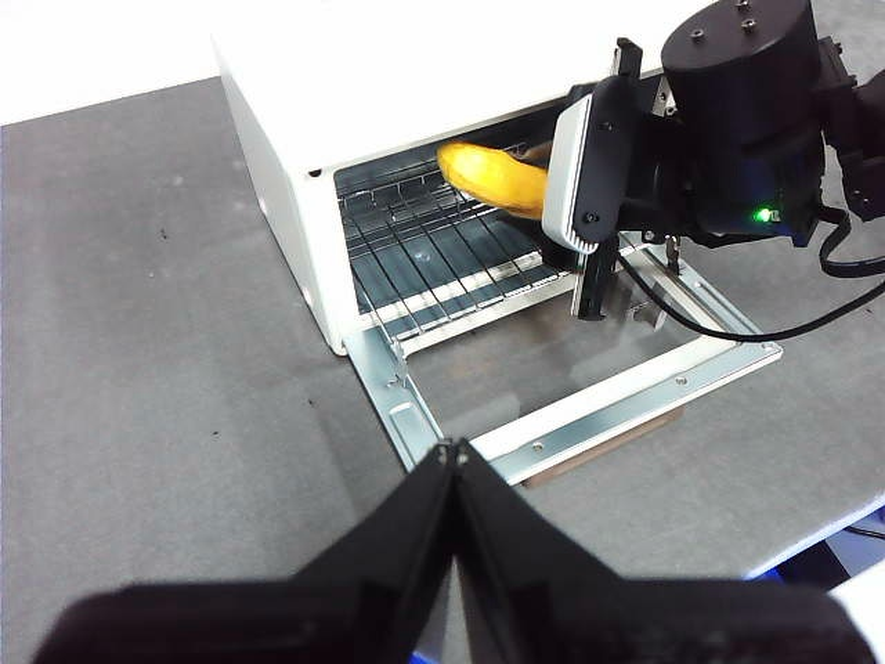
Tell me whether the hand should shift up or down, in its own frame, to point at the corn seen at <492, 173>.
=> up
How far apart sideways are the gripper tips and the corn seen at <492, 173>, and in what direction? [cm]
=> 2.3 cm right
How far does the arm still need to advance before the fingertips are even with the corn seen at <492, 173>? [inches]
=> around 10.8 in
